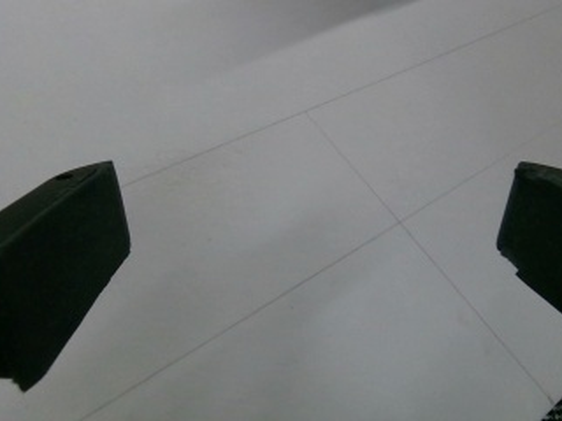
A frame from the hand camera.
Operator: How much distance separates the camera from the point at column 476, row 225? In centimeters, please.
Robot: Roughly 21.5 cm from the viewpoint.
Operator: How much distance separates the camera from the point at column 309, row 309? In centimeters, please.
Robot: Roughly 18.0 cm from the viewpoint.
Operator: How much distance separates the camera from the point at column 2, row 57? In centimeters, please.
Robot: Roughly 23.7 cm from the viewpoint.
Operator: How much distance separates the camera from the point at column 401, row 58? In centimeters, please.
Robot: Roughly 28.1 cm from the viewpoint.
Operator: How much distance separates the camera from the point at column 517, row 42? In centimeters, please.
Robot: Roughly 30.7 cm from the viewpoint.
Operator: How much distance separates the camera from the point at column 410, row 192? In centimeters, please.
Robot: Roughly 22.2 cm from the viewpoint.
